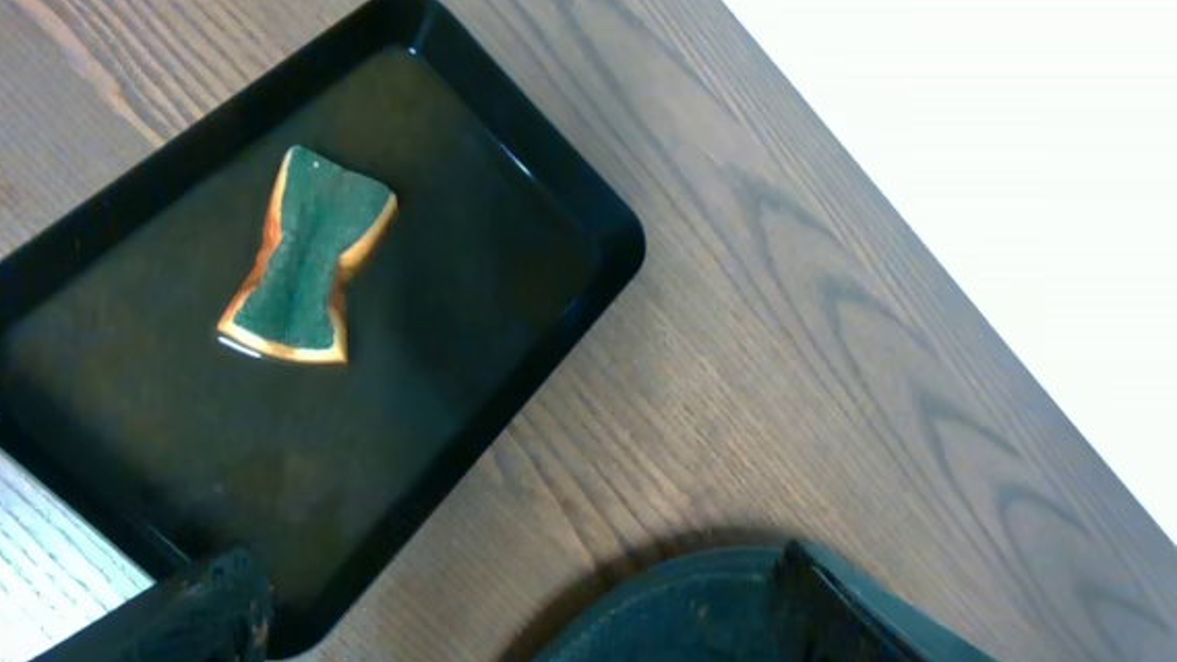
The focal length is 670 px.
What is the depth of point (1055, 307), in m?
0.46
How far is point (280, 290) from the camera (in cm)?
29.0
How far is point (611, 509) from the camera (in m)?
0.36
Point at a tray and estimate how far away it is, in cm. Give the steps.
Pixel: (214, 449)
Opposite edges: (89, 520), (486, 57)
Span in the image = sqrt((486 - 89)^2 + (520 - 57)^2) = 610 px
Real span: about 27.6 cm
Depth = focal length * real span / span in the image = 670 * 27.6 / 610 = 30.3 cm
